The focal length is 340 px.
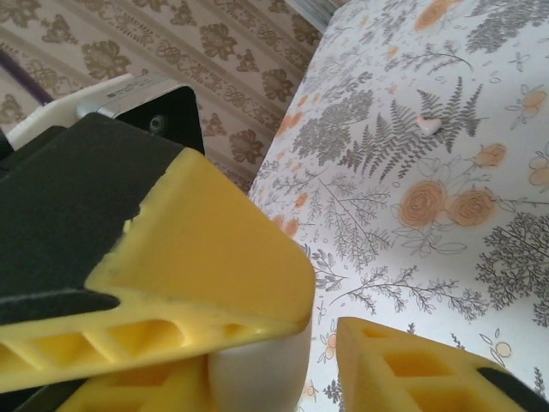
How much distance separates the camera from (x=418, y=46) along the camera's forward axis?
0.357 meters

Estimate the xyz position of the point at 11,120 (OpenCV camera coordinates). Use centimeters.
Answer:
(-39.0, -12.5, 48.7)

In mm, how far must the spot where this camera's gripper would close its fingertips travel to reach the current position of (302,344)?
26

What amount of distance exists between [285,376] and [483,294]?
17.4 centimetres

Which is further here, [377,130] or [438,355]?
[377,130]

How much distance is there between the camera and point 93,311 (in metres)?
0.047

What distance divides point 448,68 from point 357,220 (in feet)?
0.530

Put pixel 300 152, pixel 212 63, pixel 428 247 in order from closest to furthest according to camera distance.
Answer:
pixel 428 247 → pixel 300 152 → pixel 212 63

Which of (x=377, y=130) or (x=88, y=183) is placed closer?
(x=88, y=183)

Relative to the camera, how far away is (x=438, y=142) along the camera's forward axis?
10.77 inches

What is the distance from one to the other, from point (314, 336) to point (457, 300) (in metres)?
0.130

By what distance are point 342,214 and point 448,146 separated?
11.5cm

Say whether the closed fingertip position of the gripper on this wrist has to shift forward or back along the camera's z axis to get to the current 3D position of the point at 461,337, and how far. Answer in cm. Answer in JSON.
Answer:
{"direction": "forward", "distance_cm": 9.9}

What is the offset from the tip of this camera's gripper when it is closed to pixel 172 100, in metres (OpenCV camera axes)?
(-0.042, -0.076, 0.037)

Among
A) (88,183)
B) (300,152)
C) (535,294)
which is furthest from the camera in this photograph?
(300,152)

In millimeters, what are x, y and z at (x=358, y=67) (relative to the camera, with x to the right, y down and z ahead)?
(110, -187, 450)

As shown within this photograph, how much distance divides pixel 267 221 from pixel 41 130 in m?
0.094

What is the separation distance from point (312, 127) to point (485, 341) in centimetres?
36.1

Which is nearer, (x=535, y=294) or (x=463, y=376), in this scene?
(x=463, y=376)

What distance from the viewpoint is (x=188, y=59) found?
1.939 feet

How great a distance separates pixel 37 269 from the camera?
1.83 inches

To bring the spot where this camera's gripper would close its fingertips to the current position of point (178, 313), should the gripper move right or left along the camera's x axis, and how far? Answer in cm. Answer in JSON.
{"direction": "left", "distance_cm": 1.6}

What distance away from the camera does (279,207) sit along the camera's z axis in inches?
17.99

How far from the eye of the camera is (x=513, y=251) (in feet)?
0.624

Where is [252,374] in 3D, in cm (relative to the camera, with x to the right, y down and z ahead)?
(-0.5, 3.3, 6.5)

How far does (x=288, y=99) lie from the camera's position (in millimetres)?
684

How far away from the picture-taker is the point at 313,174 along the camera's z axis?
16.51 inches
